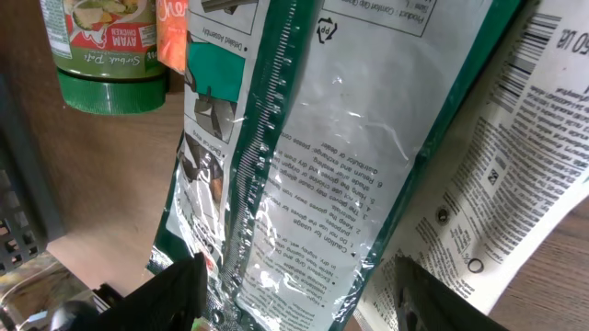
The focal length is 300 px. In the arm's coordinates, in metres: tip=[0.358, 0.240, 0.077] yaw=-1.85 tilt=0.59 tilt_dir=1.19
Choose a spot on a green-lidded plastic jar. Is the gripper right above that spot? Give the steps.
Green-lidded plastic jar: pixel (101, 30)
Going straight down, the gripper lands at: (332, 232)
Gap right in the image ≈ -0.152 m
Gap up in the image ≈ 0.076 m
Image right, in the arm's axes = (cos(yaw), sin(yaw)) = (cos(-1.85), sin(-1.85)) = (-0.276, -0.961)
Image up, in the arm's axes = (-sin(yaw), cos(yaw)) = (0.961, -0.276)
Move = gap right * image right + gap up * image up = -0.152 * (-0.276, -0.961) + 0.076 * (0.961, -0.276) = (0.115, 0.125) m
Goal = tip + move = (0.358, 0.240) + (0.115, 0.125) = (0.473, 0.365) m
Distance to move = sqrt(0.115^2 + 0.125^2) = 0.170 m
Lined up (within 0.02 m)? 0.170 >= 0.02, so no
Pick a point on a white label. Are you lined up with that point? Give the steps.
White label: pixel (56, 18)
Going straight down, the gripper lands at: (332, 232)
Gap right in the image ≈ -0.171 m
Gap up in the image ≈ 0.082 m
Image right, in the arm's axes = (cos(yaw), sin(yaw)) = (cos(-1.85), sin(-1.85)) = (-0.276, -0.961)
Image up, in the arm's axes = (-sin(yaw), cos(yaw)) = (0.961, -0.276)
Move = gap right * image right + gap up * image up = -0.171 * (-0.276, -0.961) + 0.082 * (0.961, -0.276) = (0.126, 0.142) m
Goal = tip + move = (0.358, 0.240) + (0.126, 0.142) = (0.484, 0.382) m
Distance to move = sqrt(0.126^2 + 0.142^2) = 0.190 m
Lined up (within 0.02 m)? 0.190 >= 0.02, so no
